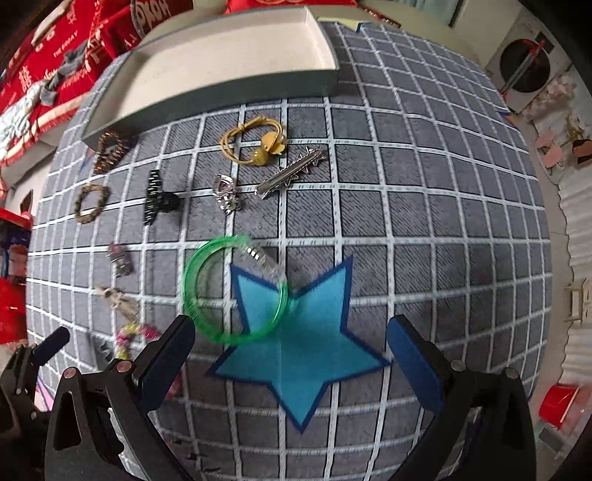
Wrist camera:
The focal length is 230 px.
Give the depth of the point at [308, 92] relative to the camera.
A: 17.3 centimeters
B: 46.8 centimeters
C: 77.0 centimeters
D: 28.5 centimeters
A
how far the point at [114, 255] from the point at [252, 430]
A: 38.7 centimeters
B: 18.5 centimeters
B
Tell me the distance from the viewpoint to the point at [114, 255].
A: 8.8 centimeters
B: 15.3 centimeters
B
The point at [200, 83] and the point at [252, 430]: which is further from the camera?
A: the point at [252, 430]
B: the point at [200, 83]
B
